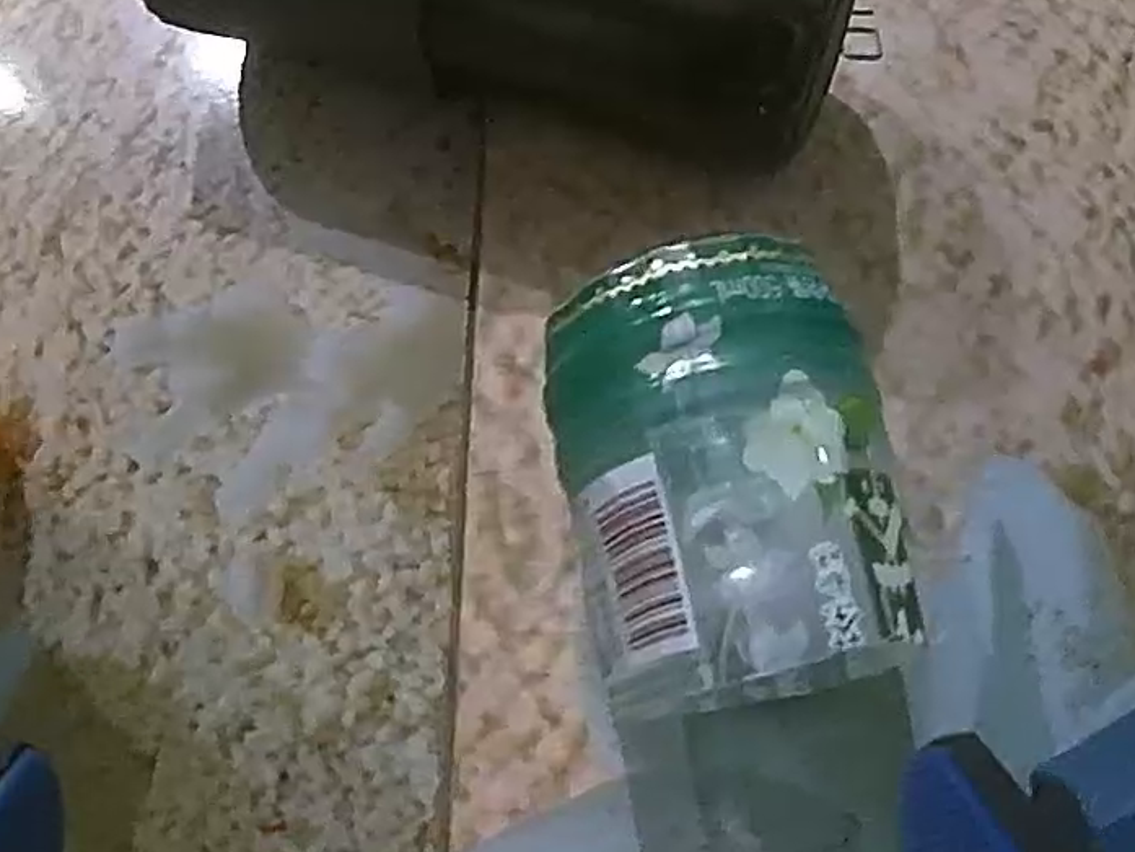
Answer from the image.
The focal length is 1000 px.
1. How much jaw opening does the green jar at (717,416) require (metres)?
0.058 m
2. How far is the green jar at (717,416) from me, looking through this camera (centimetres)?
16.1 cm
